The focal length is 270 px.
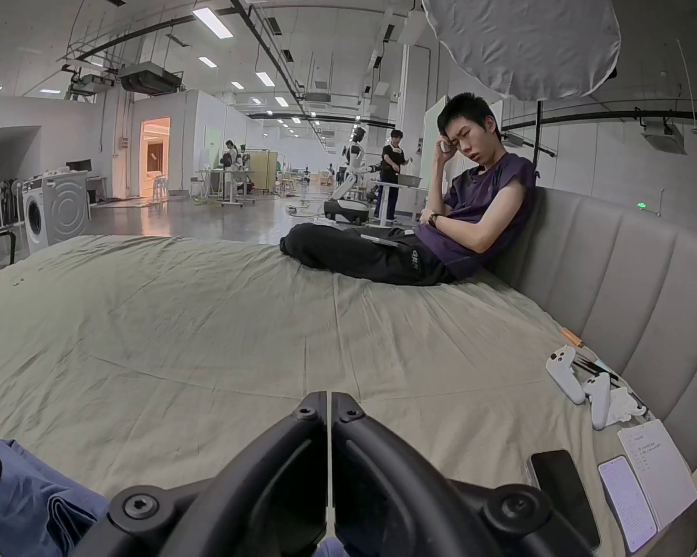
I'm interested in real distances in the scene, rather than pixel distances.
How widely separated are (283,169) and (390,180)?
3608mm

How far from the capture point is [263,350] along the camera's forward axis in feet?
1.360

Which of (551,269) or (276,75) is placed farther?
(276,75)

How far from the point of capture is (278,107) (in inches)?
245.78

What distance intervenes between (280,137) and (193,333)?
23.724 feet

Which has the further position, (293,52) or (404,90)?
(293,52)

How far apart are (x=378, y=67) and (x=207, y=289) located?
7.567 meters

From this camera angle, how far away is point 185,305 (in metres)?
0.503

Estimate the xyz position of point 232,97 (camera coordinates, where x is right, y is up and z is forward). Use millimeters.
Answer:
(-3112, 5002, 5890)

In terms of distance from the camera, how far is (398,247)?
0.811 meters

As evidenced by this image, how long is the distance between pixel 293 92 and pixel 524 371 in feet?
25.991

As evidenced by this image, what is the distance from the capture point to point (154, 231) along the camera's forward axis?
3.137m

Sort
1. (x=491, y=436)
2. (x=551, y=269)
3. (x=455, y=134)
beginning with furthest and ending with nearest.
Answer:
(x=455, y=134), (x=551, y=269), (x=491, y=436)

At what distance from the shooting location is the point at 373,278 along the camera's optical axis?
30.08 inches

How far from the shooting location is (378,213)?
4.754 meters

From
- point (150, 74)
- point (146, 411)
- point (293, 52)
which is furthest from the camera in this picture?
point (293, 52)

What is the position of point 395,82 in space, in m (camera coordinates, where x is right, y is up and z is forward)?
(1.296, 5.110, 5.820)

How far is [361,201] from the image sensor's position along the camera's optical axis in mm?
4405

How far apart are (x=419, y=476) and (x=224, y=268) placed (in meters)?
0.769

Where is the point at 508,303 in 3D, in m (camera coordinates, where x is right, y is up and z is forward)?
(0.453, -0.070, 0.683)

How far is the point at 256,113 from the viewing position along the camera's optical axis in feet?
20.082

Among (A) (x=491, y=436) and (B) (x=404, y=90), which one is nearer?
(A) (x=491, y=436)

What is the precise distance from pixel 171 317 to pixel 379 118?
740.7 centimetres
